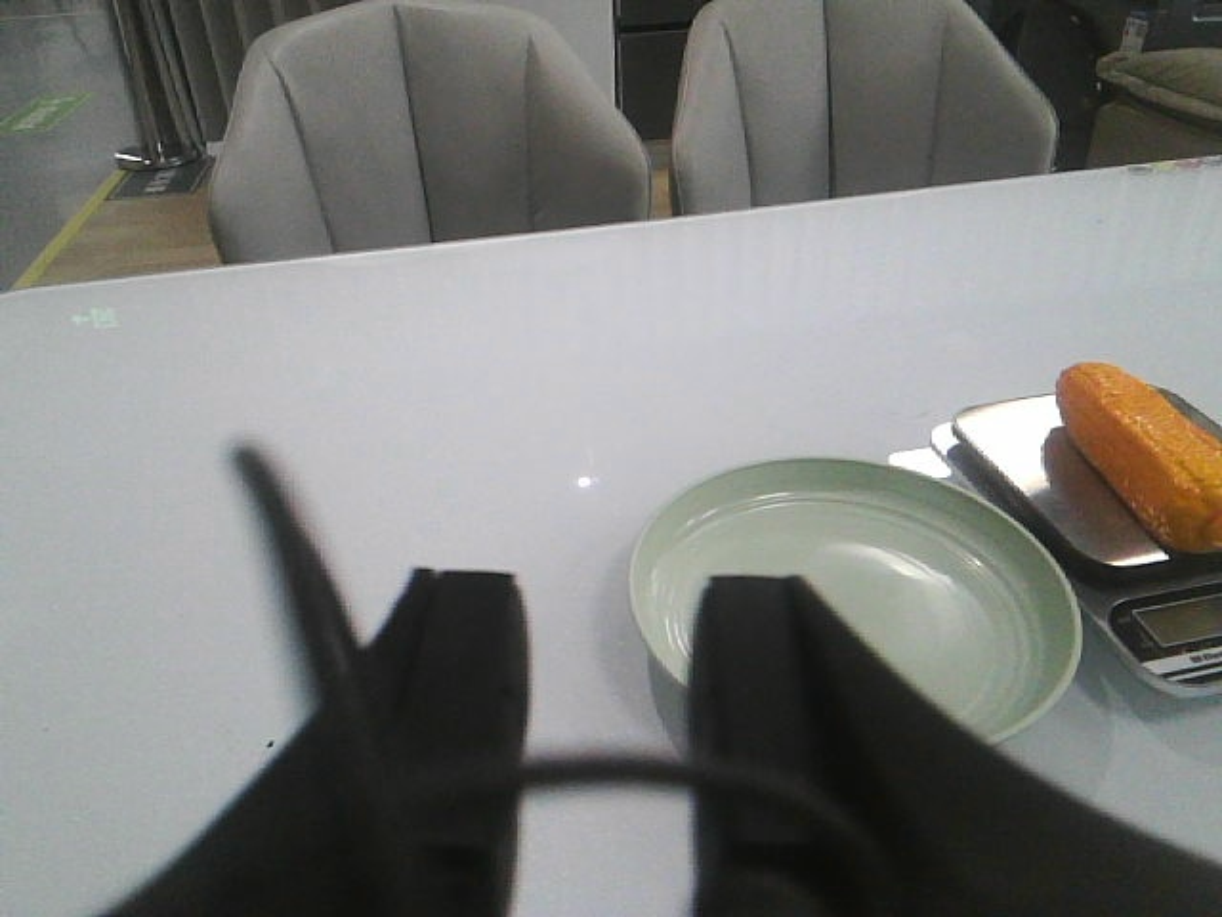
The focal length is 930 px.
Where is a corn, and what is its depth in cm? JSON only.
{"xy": [1159, 463], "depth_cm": 42.5}
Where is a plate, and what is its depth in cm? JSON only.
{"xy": [957, 597], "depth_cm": 45.0}
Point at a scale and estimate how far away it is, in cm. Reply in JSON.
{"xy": [1152, 597], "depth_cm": 42.0}
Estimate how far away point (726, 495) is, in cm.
50.5
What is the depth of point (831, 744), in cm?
8.6
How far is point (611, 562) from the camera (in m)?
0.490
